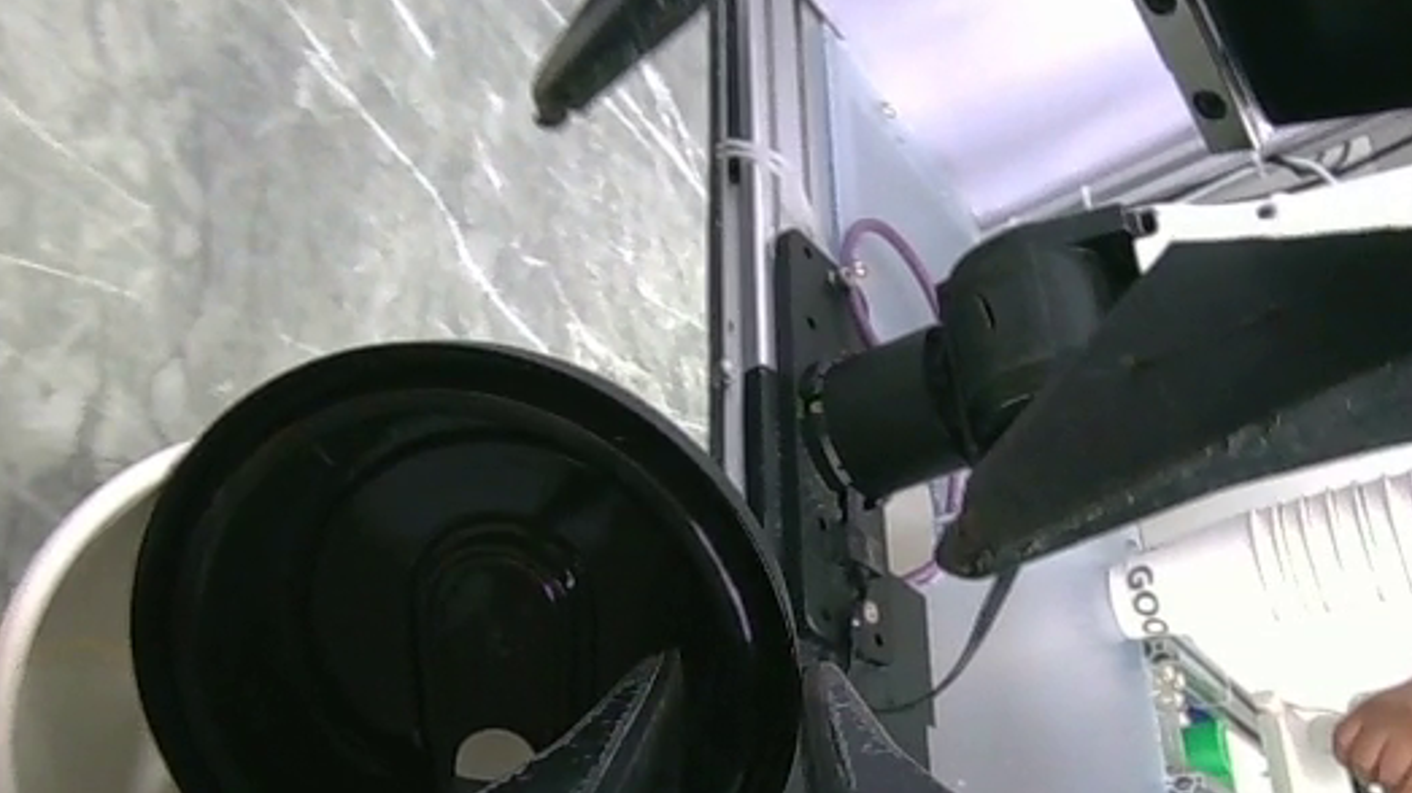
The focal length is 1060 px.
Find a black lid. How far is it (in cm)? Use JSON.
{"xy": [422, 548], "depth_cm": 15.4}
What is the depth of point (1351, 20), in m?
0.149
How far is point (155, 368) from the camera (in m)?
0.233
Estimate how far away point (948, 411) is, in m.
0.421
